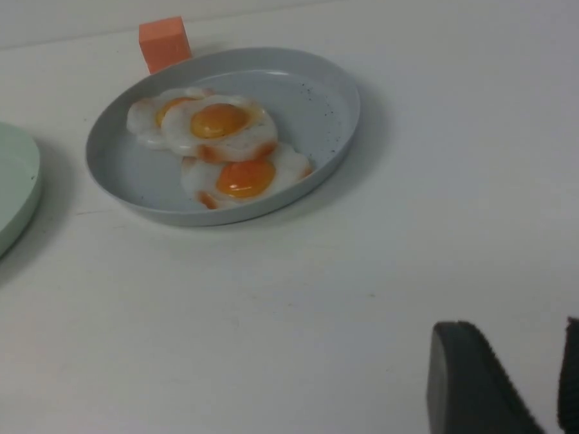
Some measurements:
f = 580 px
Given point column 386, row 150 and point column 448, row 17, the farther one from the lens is point column 448, row 17.
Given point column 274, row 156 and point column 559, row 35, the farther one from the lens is point column 559, row 35.
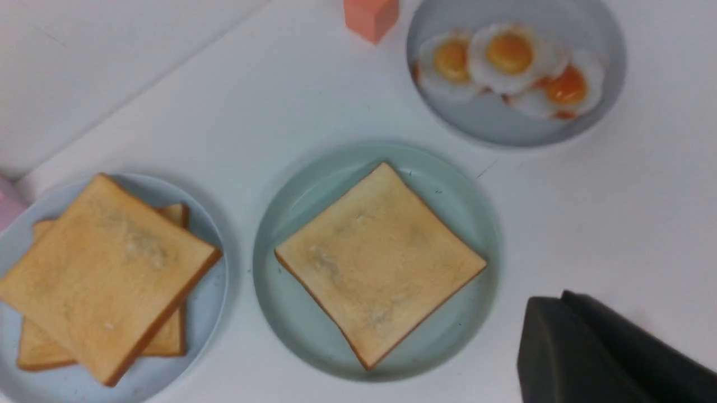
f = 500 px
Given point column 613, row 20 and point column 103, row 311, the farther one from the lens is point column 613, row 20.
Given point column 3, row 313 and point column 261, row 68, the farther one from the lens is point column 261, row 68.
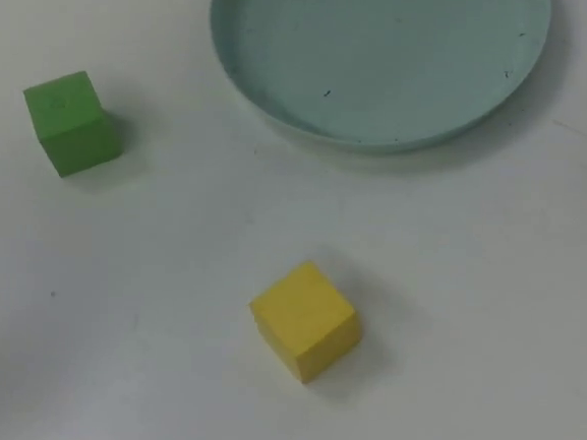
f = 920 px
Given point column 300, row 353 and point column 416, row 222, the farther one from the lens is point column 416, row 222.
